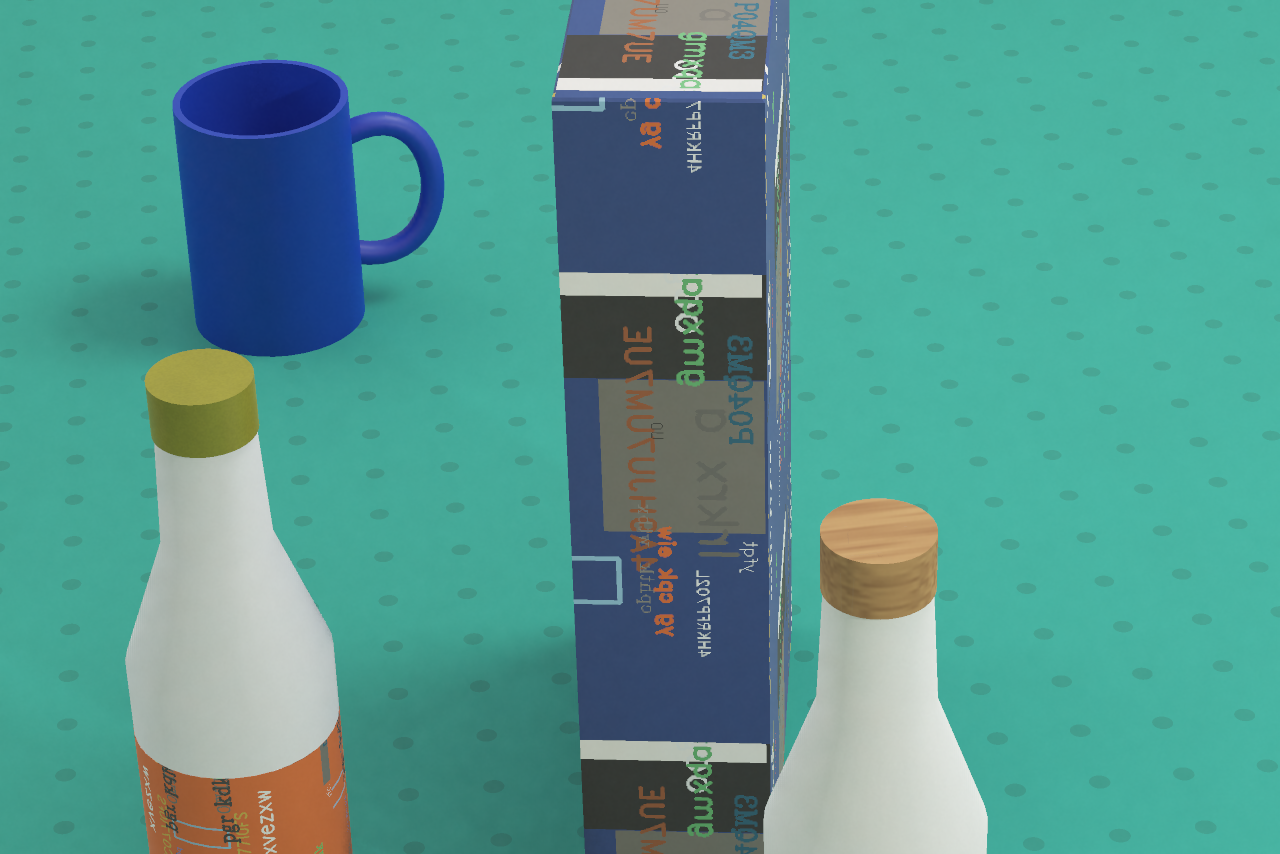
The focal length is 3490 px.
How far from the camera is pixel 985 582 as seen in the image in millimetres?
1269

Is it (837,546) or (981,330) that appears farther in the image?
(981,330)

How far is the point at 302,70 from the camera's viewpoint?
1.420 m

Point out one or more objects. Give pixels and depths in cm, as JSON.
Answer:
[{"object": "bottle", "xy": [229, 640], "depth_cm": 97.9}]

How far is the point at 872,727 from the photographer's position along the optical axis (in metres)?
0.899

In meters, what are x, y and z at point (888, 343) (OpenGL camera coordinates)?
(0.101, 0.034, -1.414)

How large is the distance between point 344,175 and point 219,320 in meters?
0.080

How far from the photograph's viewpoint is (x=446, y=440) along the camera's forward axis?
136.1cm

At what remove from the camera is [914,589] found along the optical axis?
0.880 metres

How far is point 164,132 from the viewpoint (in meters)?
1.590

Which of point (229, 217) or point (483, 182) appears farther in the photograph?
point (483, 182)

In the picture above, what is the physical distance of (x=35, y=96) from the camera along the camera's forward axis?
63.97 inches

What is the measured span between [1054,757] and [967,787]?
26.5 cm

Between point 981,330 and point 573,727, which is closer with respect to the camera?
point 573,727

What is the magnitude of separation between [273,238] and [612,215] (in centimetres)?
45.5

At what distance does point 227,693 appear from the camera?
3.220 feet

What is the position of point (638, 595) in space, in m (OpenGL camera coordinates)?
(0.000, -0.049, -1.024)

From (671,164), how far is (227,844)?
0.782 feet
